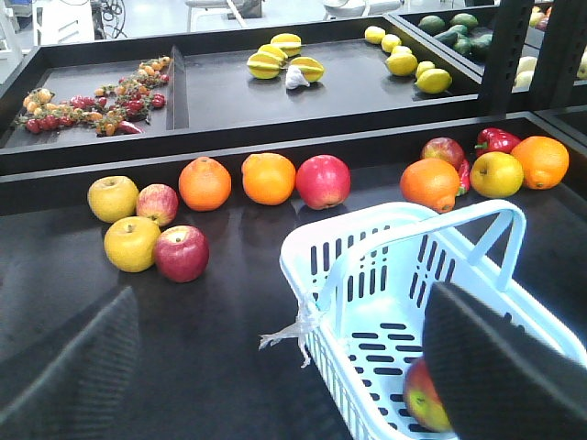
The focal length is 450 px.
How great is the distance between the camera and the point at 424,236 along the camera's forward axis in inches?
21.48

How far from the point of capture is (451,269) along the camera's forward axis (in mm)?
509

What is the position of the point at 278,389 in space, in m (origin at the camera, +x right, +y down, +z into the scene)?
(-0.007, 0.215, 0.519)

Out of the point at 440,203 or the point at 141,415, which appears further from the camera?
the point at 440,203

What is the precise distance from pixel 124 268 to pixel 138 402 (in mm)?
211

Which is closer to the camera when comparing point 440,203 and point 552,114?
point 440,203

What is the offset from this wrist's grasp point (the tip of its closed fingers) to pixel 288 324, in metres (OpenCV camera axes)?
(0.005, 0.132, 0.475)

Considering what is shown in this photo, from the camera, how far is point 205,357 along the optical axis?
0.558 metres

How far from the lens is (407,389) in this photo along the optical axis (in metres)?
0.465

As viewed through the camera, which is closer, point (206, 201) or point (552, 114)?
point (206, 201)

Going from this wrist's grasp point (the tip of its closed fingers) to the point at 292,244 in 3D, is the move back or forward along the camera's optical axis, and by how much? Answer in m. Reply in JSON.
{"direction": "forward", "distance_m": 0.380}

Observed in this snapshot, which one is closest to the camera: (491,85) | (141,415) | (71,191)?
(141,415)

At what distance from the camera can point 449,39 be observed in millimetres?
1383

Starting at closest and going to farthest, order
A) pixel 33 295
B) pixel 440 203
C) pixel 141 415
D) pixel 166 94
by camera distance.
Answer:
pixel 141 415 → pixel 33 295 → pixel 440 203 → pixel 166 94

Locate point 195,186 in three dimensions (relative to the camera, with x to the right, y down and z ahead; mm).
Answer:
(-149, -23, 762)

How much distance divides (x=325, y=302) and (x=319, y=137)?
510 millimetres

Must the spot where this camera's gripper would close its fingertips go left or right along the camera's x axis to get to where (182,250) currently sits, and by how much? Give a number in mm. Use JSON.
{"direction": "left", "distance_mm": 141}

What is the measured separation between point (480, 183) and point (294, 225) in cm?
32.5

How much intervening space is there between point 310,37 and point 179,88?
1.788 feet

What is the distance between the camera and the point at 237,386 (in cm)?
52.4

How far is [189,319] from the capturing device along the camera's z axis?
60.7 centimetres

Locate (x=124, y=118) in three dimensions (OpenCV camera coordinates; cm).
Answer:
(-38.8, -19.7, 110.6)

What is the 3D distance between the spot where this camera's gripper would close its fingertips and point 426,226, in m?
0.273

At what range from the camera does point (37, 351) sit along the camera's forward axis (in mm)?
85

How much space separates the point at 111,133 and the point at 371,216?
73.7 cm

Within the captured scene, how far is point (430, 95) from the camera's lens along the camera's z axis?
1179mm

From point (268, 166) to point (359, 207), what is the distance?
0.580ft
